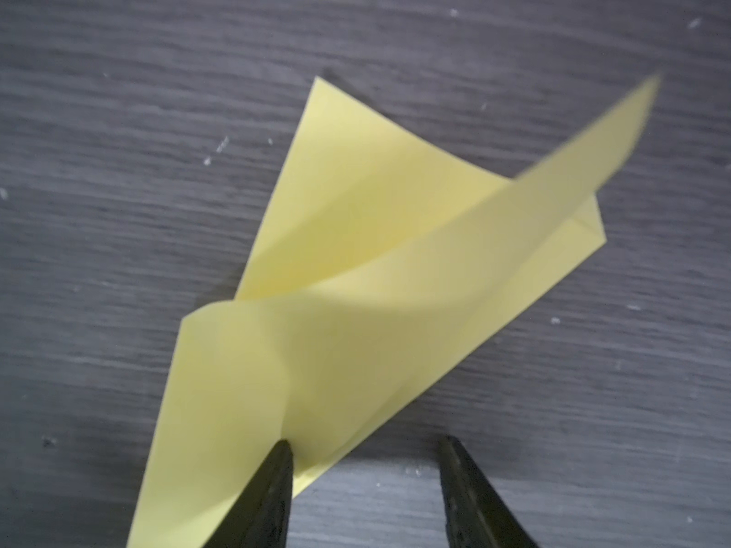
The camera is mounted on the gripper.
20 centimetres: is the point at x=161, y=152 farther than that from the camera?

No

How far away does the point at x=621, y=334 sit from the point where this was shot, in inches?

It's 3 inches away.

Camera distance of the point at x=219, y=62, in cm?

The depth is 7 centimetres.

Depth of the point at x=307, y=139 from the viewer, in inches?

3 inches from the camera.

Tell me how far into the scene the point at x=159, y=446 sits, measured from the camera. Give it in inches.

Its depth is about 4 inches.

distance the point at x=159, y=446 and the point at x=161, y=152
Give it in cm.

Roughly 8 centimetres.

